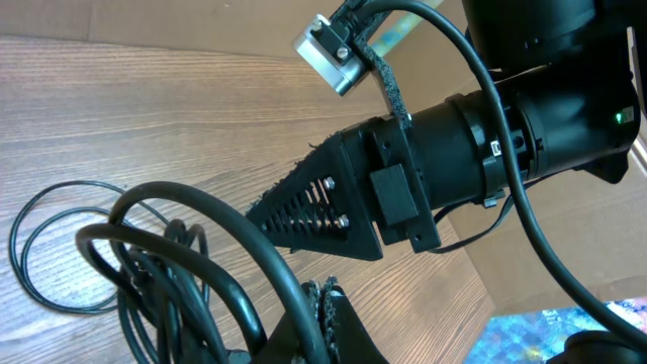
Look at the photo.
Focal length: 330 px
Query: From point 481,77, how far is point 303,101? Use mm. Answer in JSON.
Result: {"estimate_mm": 628}
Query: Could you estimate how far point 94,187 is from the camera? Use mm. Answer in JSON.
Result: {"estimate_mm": 424}
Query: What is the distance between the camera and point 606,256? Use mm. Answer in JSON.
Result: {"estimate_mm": 732}
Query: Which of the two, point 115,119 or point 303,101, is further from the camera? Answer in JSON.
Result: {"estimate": "point 303,101"}
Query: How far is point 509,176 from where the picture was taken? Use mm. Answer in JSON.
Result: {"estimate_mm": 159}
